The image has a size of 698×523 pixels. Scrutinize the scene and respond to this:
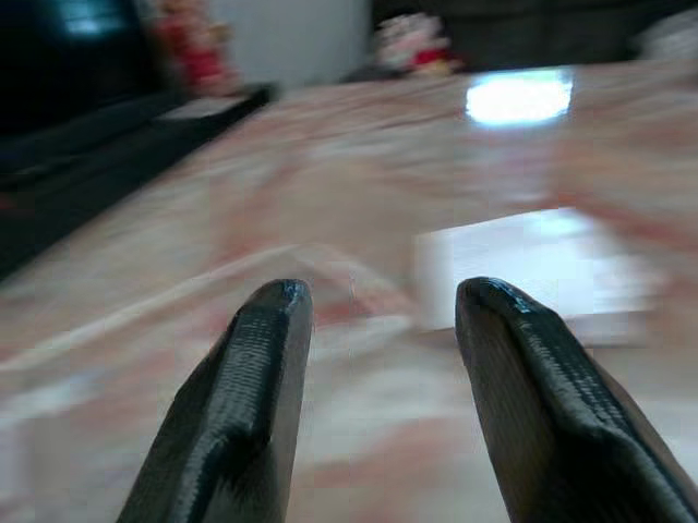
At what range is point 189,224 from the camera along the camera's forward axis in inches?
15.41

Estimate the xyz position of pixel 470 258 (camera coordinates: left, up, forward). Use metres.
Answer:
(-0.067, 0.000, 0.254)

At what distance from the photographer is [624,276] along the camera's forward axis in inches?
9.80

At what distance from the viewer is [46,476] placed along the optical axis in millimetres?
180

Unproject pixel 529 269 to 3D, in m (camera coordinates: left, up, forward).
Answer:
(-0.093, -0.005, 0.233)

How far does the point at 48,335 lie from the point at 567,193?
0.38 meters

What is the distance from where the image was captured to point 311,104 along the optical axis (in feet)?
2.55

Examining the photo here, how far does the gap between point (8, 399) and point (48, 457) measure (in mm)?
56

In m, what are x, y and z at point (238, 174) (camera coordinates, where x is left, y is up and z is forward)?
(0.128, 0.094, 0.491)

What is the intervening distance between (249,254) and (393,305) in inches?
5.07

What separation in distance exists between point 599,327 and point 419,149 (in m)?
0.31

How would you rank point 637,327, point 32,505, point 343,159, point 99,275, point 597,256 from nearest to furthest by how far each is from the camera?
point 32,505, point 637,327, point 597,256, point 99,275, point 343,159

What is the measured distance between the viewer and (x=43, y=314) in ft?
0.96

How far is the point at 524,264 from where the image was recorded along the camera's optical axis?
238 millimetres

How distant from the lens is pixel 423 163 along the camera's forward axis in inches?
17.37

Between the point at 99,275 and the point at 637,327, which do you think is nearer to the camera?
the point at 637,327

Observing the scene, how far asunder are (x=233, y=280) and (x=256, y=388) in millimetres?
245

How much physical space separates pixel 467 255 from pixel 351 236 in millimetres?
99

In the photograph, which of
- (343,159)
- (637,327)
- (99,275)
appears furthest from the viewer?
(343,159)

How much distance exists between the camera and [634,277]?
247mm

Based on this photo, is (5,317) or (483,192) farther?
(483,192)

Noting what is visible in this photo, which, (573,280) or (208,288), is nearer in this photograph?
(573,280)

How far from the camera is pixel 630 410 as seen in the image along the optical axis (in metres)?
0.06
